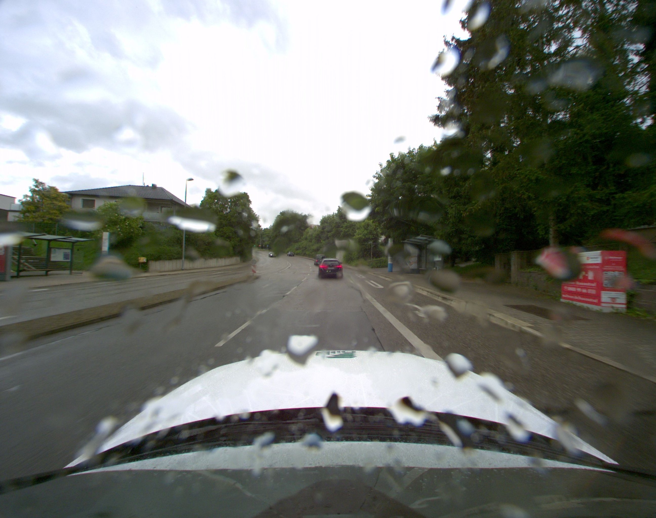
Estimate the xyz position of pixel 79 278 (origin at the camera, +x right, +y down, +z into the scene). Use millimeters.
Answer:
(-18267, 1493, 17679)

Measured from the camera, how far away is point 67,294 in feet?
36.7

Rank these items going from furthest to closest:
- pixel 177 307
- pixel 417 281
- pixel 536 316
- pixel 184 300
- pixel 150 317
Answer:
pixel 417 281 → pixel 184 300 → pixel 177 307 → pixel 150 317 → pixel 536 316

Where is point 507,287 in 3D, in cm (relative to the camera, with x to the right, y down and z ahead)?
(810, 138, 1137)

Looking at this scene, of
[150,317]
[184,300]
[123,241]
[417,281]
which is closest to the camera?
[150,317]

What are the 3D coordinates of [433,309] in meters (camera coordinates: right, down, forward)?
(3.07, 1.54, 7.44)

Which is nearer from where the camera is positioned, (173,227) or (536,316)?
(536,316)

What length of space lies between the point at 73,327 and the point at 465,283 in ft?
48.8

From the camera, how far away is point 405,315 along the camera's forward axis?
6.65 m

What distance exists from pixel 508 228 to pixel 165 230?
33.0 meters

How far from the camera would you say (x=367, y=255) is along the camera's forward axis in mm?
38508

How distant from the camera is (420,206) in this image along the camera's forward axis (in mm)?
20023

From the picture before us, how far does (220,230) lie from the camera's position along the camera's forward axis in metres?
39.8

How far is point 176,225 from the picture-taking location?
28.5 meters

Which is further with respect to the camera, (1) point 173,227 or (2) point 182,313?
(1) point 173,227

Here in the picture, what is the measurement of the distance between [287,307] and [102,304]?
6.83 m

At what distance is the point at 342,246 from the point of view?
5614cm

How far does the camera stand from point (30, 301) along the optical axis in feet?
31.1

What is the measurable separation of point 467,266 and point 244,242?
3521 centimetres

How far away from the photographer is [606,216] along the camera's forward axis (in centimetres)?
867

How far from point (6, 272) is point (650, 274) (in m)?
28.6

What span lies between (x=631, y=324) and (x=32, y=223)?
45.0 metres
